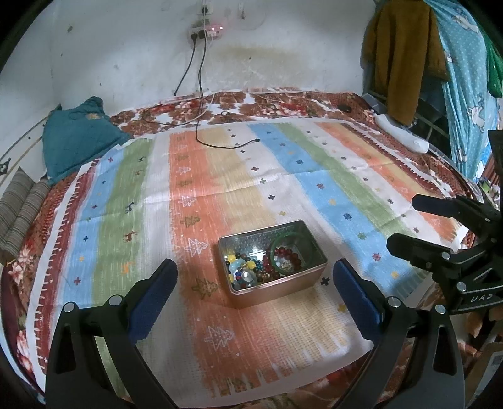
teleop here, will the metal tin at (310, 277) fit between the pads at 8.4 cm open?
No.
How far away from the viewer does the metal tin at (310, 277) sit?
25.6 cm.
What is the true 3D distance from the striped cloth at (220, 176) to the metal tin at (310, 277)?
33.9 cm.
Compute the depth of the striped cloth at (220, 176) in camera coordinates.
49.0 cm.
